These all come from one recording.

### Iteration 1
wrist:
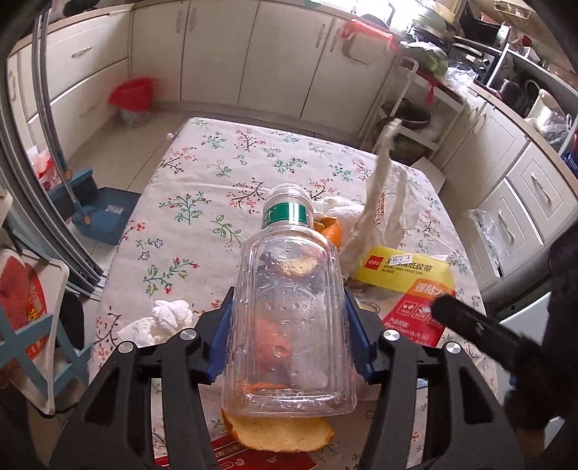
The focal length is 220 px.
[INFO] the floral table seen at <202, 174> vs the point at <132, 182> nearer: floral table seen at <202, 174>
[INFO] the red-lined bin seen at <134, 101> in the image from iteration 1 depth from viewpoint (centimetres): 79.5
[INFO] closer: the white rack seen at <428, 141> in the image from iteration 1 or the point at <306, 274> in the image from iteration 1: point at <306, 274> in the image from iteration 1

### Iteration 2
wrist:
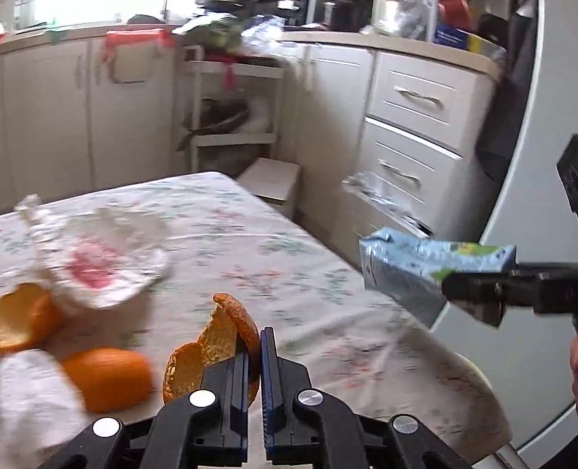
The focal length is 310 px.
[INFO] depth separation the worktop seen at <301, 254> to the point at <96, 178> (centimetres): 77.3

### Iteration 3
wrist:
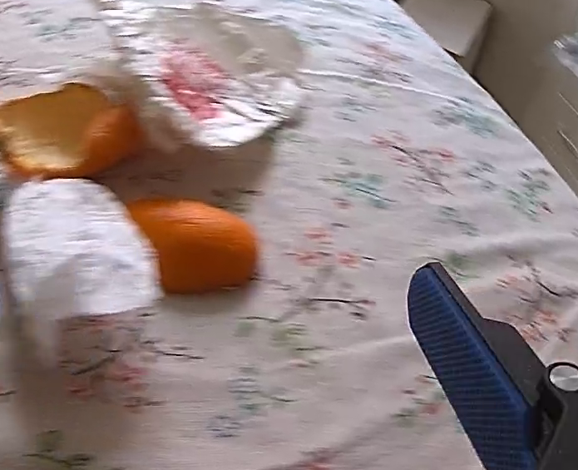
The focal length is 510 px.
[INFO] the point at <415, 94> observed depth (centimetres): 36.3

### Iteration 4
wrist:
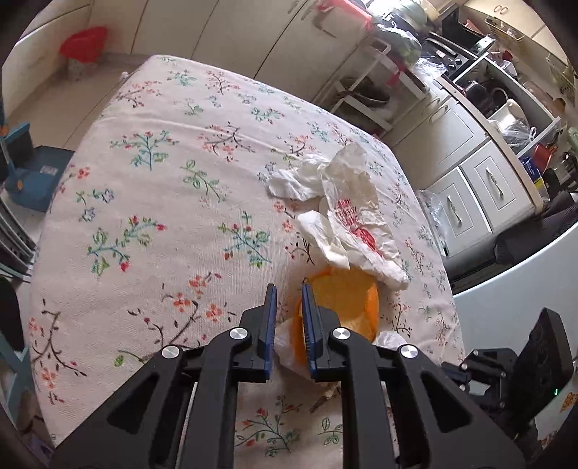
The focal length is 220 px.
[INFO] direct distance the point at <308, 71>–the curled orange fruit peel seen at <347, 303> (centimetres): 123.7
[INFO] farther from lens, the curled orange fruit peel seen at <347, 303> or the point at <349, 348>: curled orange fruit peel seen at <347, 303>
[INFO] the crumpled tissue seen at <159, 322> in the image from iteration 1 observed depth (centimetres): 13.6

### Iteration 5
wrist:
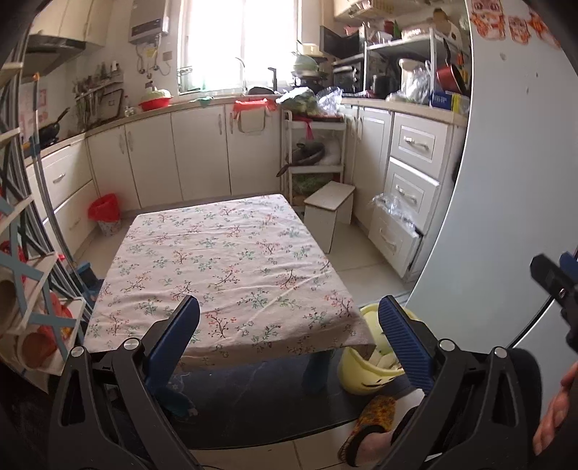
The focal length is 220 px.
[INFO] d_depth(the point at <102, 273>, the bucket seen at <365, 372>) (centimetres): 50.6
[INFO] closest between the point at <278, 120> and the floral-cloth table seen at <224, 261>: floral-cloth table seen at <224, 261>
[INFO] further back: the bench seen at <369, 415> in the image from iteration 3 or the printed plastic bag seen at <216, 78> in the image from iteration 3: printed plastic bag
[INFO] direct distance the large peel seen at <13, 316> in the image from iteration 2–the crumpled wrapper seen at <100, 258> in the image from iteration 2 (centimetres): 10.2
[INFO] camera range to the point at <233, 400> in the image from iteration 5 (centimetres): 53.0
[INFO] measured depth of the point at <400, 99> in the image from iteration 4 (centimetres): 93.5
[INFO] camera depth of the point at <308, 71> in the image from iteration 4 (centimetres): 95.8
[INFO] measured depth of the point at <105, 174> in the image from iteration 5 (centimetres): 119.5
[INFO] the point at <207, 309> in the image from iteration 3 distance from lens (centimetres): 21.5
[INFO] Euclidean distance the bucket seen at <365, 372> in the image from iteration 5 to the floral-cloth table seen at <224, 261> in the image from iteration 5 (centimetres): 42.1
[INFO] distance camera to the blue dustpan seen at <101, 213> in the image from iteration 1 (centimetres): 56.9
